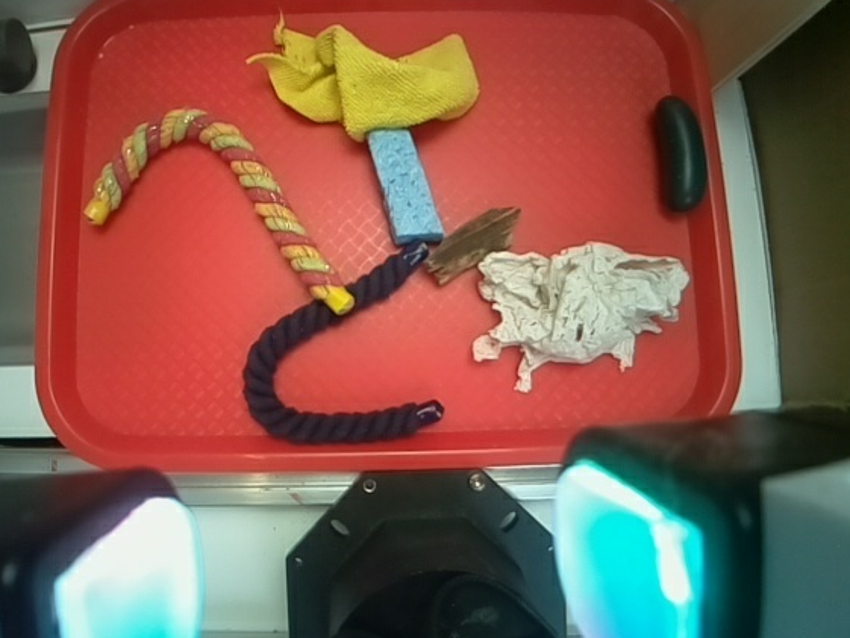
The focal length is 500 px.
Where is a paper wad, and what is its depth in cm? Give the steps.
Location: (581, 306)
Endpoints: (498, 323), (679, 304)
Size in pixels = √((679 - 498)² + (323 - 304)²) = 182 px
True size ≈ 9.7 cm
Depth = focal length · true size / size in pixels = 500 · 9.7 / 182 = 26.6 cm
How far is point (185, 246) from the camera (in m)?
0.291
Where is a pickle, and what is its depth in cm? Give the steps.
Location: (681, 155)
Endpoints: (657, 156), (704, 151)
Size in pixels = √((704 - 657)² + (156 - 151)²) = 47 px
True size ≈ 2.6 cm
Depth = focal length · true size / size in pixels = 500 · 2.6 / 47 = 27.7 cm
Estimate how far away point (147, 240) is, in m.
0.291
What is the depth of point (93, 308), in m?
0.286
